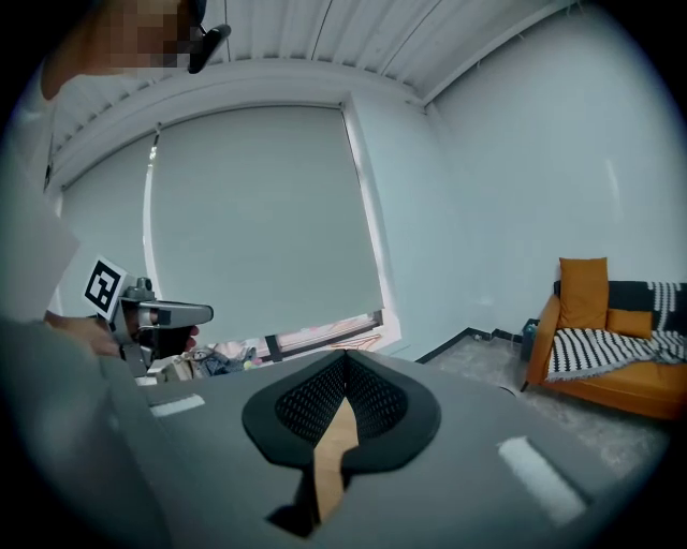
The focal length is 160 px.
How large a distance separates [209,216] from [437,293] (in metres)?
1.88

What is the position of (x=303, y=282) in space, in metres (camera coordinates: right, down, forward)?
(-0.292, 0.088, 1.095)

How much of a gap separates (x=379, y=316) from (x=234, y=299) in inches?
45.85

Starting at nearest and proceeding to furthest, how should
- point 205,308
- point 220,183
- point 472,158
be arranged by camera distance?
point 205,308 < point 220,183 < point 472,158

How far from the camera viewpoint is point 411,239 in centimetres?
119.3

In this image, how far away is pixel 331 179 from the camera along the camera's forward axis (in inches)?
45.90

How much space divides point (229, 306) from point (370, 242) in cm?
113.4

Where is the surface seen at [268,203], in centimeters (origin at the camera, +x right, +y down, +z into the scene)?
(-53.5, -46.7, 102.2)

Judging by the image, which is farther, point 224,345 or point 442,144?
point 442,144

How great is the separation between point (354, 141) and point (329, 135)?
23.0cm

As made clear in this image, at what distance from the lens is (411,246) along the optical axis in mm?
1190

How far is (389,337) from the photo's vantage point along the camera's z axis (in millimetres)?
1216

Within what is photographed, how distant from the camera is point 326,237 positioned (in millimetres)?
1149

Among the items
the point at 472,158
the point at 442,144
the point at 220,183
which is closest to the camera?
the point at 220,183

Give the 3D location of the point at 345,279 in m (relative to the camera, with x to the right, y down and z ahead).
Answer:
(-0.003, 0.070, 1.186)

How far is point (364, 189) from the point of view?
1.23 metres

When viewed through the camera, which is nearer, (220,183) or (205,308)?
(205,308)

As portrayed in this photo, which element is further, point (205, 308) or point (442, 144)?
point (442, 144)

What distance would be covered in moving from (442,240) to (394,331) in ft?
3.00

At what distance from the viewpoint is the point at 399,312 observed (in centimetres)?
115.1

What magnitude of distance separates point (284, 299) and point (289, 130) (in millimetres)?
1370

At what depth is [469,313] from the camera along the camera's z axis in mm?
1539

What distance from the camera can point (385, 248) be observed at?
114.8 centimetres
